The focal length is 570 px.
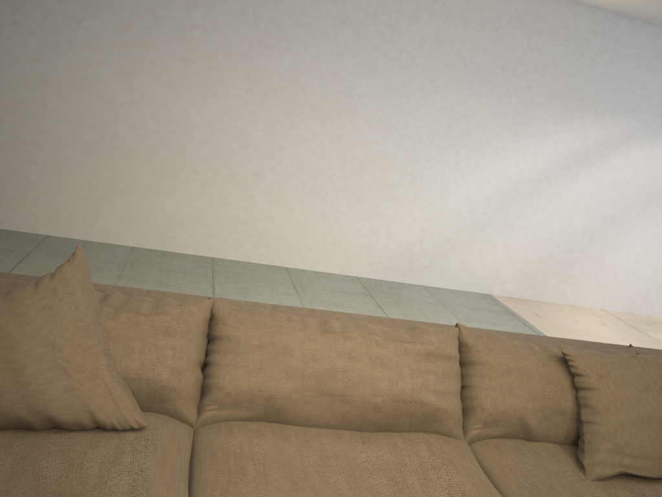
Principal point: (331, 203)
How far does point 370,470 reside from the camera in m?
1.45

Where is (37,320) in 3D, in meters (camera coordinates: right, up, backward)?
(-0.70, -0.28, -1.36)

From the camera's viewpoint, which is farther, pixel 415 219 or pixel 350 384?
pixel 415 219

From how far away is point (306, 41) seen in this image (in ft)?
13.8

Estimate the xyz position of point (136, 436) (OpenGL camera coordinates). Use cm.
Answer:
(-47, -56, -139)

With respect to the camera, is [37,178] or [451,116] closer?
[37,178]

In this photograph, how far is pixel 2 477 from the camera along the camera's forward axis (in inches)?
46.0

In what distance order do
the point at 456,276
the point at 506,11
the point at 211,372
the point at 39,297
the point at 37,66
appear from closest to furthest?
the point at 39,297, the point at 211,372, the point at 37,66, the point at 506,11, the point at 456,276

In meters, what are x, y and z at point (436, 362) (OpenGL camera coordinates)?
(0.31, -0.48, -1.71)

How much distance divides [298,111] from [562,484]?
10.6ft

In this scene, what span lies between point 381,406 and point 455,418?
255 millimetres

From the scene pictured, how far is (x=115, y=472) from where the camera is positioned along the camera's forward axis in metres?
1.25

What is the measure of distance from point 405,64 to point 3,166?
9.81 feet

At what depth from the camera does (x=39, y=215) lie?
407 cm

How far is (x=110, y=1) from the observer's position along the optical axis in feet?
12.8

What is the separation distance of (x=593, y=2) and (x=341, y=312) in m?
3.82

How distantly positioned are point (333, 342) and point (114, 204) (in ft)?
9.90

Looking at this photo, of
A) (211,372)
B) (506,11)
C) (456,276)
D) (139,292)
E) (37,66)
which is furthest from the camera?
(456,276)

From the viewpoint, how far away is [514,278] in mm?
4988

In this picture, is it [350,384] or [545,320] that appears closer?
[350,384]

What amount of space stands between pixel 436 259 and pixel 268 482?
3619 mm

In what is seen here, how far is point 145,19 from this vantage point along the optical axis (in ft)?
13.0

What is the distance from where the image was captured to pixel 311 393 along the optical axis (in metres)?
1.57
